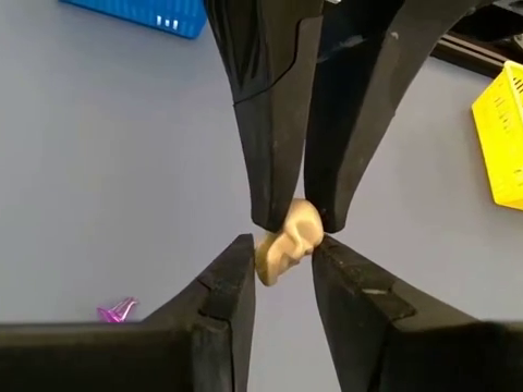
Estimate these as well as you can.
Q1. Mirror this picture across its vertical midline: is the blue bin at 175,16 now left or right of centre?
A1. right

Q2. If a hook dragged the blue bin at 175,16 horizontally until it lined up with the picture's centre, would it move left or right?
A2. right

